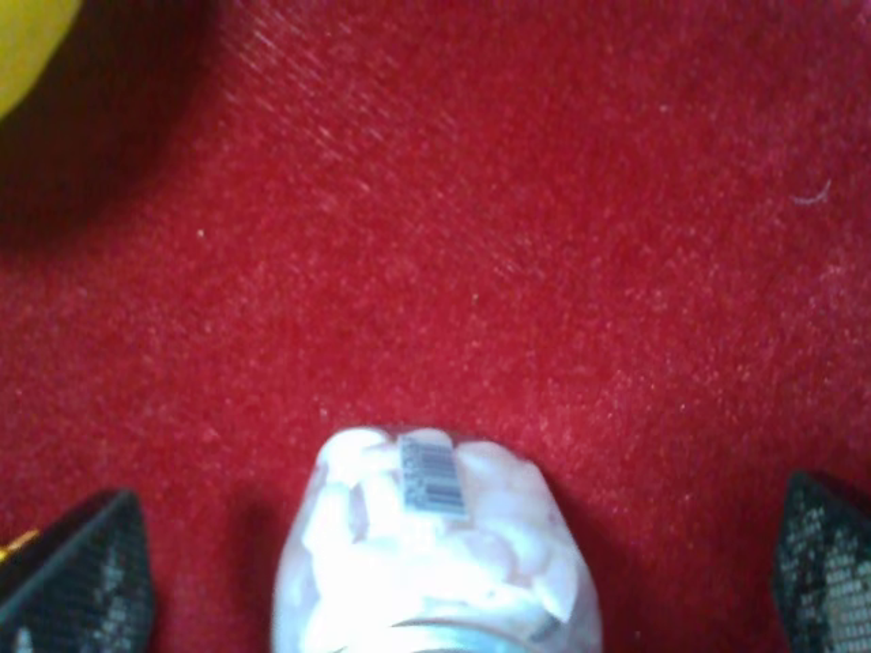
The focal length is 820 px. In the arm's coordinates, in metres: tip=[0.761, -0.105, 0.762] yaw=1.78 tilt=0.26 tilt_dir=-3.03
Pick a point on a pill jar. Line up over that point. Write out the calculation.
Pill jar: at (430, 543)
Where the gripper would land: (464, 540)
Offset right in the image ~ -0.005 m
Offset up in the image ~ 0.006 m
Image right, in the arm's axes = (cos(yaw), sin(yaw)) = (cos(1.78), sin(1.78)) = (-0.208, 0.978)
Image up, in the arm's axes = (-sin(yaw), cos(yaw)) = (-0.978, -0.208)
Move = offset right * image right + offset up * image up = -0.005 * (-0.208, 0.978) + 0.006 * (-0.978, -0.208) = (-0.005, -0.006) m
New position = tip + move = (0.761, -0.105) + (-0.005, -0.006) = (0.756, -0.111) m
Distance to move = sqrt((-0.005)**2 + (-0.006)**2) = 0.008 m
Lined up before moving (within 0.02 m)? 0.008 < 0.02, so yes
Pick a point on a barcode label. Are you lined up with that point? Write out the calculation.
Barcode label: at (430, 482)
Where the gripper would land: (464, 540)
Offset right in the image ~ -0.004 m
Offset up in the image ~ 0.008 m
Image right, in the arm's axes = (cos(yaw), sin(yaw)) = (cos(1.78), sin(1.78)) = (-0.208, 0.978)
Image up, in the arm's axes = (-sin(yaw), cos(yaw)) = (-0.978, -0.208)
Move = offset right * image right + offset up * image up = -0.004 * (-0.208, 0.978) + 0.008 * (-0.978, -0.208) = (-0.007, -0.006) m
New position = tip + move = (0.761, -0.105) + (-0.007, -0.006) = (0.754, -0.111) m
Distance to move = sqrt((-0.007)**2 + (-0.006)**2) = 0.009 m
Lined up (within 0.02 m)? 0.009 < 0.02, so yes
